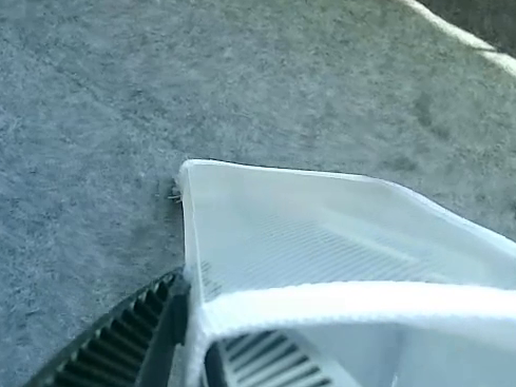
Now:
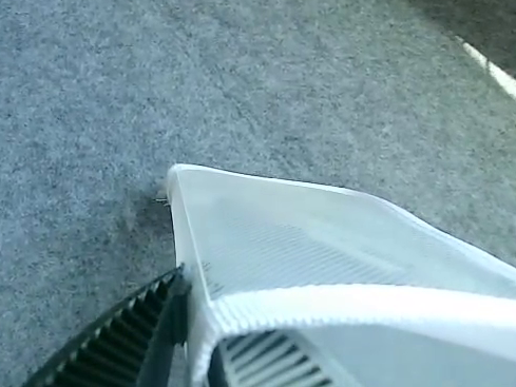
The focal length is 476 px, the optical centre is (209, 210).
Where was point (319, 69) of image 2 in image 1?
[149, 14]
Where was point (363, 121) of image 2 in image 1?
[206, 54]
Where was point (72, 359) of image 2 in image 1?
on the gripper
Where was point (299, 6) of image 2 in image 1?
out of view
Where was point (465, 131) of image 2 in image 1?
[306, 33]
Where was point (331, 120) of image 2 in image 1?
[175, 62]
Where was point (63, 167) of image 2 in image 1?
out of view
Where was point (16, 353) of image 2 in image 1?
out of view
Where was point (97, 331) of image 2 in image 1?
on the gripper
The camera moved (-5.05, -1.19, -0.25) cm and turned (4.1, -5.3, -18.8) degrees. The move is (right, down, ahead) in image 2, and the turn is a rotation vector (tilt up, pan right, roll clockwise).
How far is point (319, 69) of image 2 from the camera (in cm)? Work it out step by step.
Same point in image 1: (149, 14)
Lens distortion: small
Corrected for the turn = (149, 14) rotated by (-4.1, 5.3, 18.8) degrees = (252, 51)
Disparity in x = 252 - 319 = -67 px
Pixels from centre = 252 - 209 = 43 px
Depth = (focal length · move right - pixels from centre · move ahead) / disparity = (476 · (-5.05) - 43 · (-0.25)) / (-67) = (-2403.8 - (-10.75)) / (-67) = -2393.05 / (-67) = 35.7 cm
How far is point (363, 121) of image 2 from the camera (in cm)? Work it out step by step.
Same point in image 1: (206, 54)
Lens distortion: small
Corrected for the turn = (206, 54) rotated by (-4.1, 5.3, 18.8) degrees = (293, 104)
Disparity in x = 293 - 363 = -70 px
Pixels from centre = 293 - 209 = 84 px
Depth = (focal length · move right - pixels from centre · move ahead) / disparity = (476 · (-5.05) - 84 · (-0.25)) / (-70) = (-2403.8 - (-21)) / (-70) = -2382.8 / (-70) = 34.0 cm
